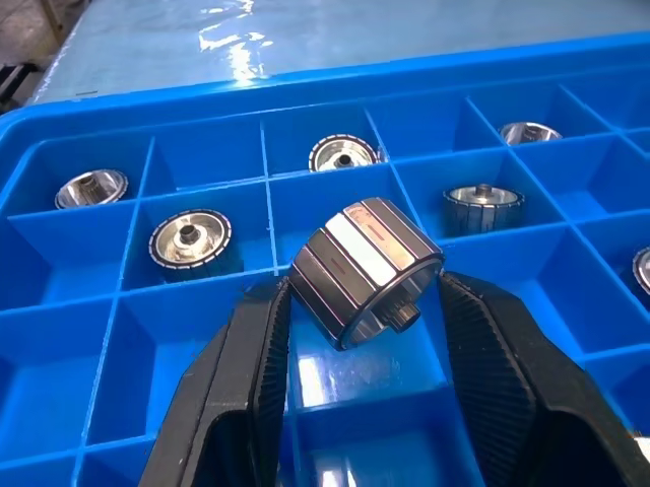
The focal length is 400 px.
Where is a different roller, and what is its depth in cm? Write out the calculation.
Position in the image: (362, 271)
Edges: (319, 323), (416, 226)
Size in pixels = √((416 − 319)² + (323 − 226)²) = 137 px
Real size ≈ 3.3 cm
Distance from the camera = focal length × real size ÷ size in pixels = 400 × 3.3 ÷ 137 = 9.6 cm
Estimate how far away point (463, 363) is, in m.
0.081
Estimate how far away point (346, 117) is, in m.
0.180
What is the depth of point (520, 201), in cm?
15.4
